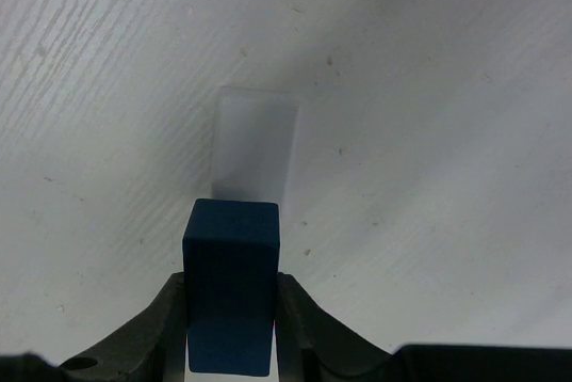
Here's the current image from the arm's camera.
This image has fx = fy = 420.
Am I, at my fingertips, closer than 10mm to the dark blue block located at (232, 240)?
No.
